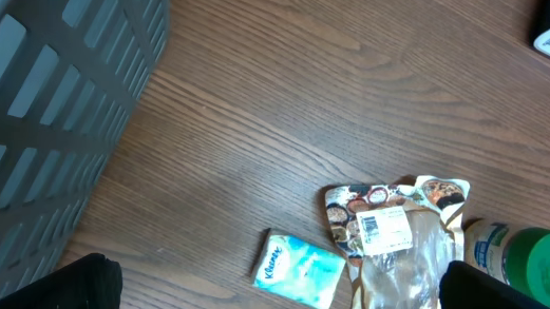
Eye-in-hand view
### In image pixel coordinates, with x growing rightward, does the green-lidded jar have a smaller x value than the glossy teal tissue pack?
No.

### If an object sitting exactly at the photo's centre swapped places with the grey slatted basket at (54, 33), which way would the grey slatted basket at (54, 33) move, left or right?
Right.

### After rotating the picture a whole turn, is the green-lidded jar on the left or right of the glossy teal tissue pack?
Right.

